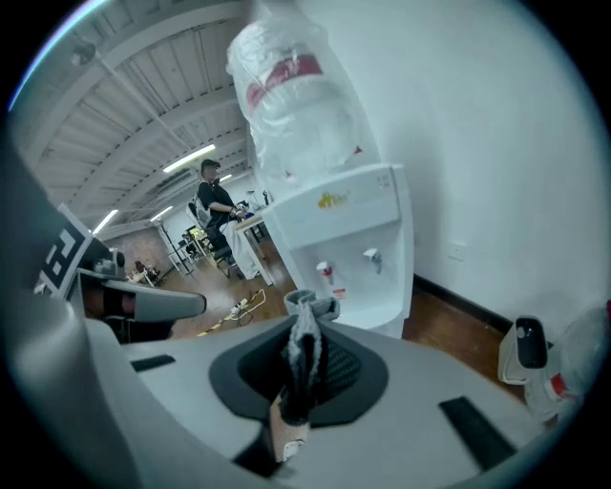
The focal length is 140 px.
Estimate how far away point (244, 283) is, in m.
1.87
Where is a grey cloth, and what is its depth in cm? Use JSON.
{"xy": [306, 349], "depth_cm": 8.0}
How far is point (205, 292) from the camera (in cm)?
199.2
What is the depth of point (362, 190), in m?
0.24
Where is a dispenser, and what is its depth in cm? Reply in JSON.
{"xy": [343, 257], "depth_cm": 33.8}
